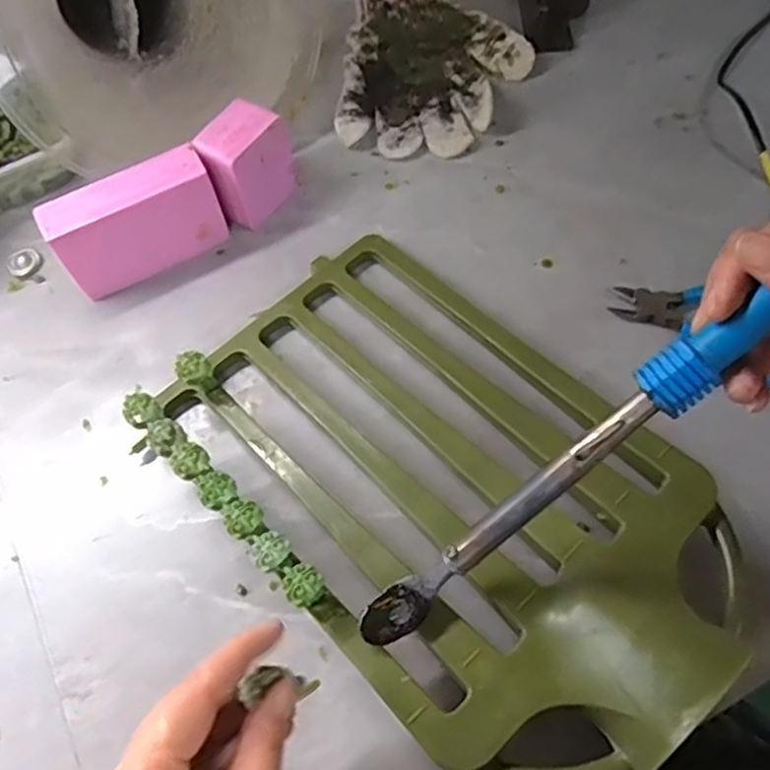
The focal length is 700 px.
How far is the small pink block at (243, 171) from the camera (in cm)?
49.7
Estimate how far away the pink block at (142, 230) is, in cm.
47.4
